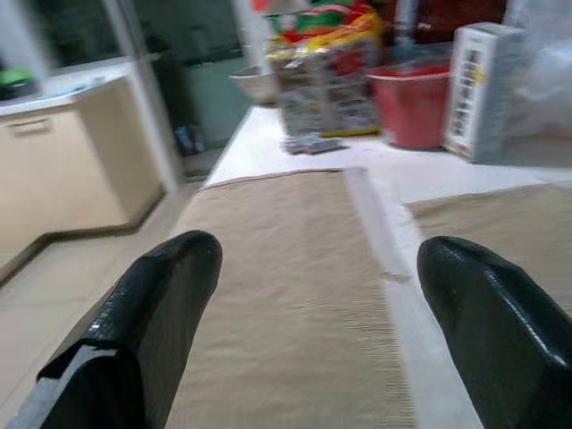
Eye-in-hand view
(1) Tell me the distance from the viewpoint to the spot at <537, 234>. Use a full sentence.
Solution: In this image, the depth of the spot at <537, 234> is roughly 0.252 m.
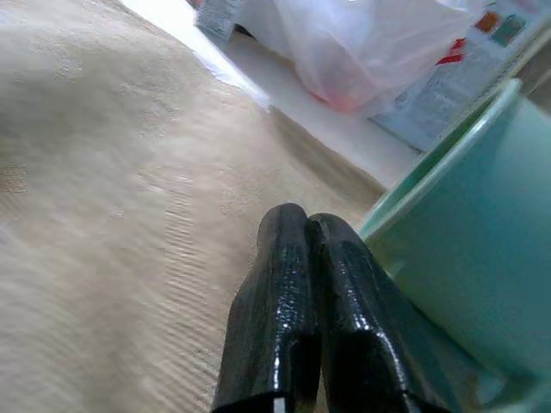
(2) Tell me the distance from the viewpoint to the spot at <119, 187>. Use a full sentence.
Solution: In this image, the depth of the spot at <119, 187> is roughly 0.109 m.
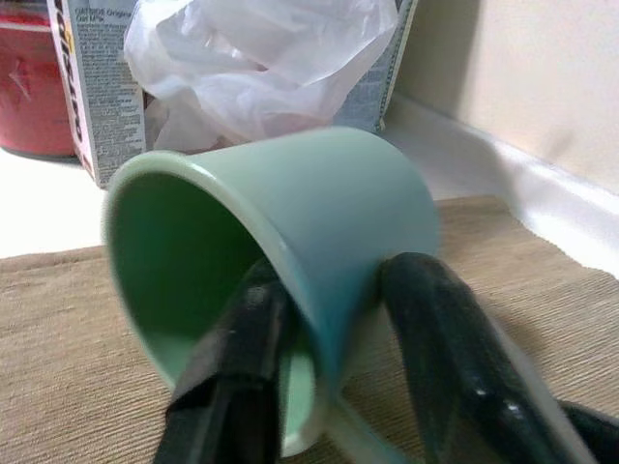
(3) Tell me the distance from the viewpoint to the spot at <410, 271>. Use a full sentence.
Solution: In this image, the depth of the spot at <410, 271> is roughly 0.083 m.
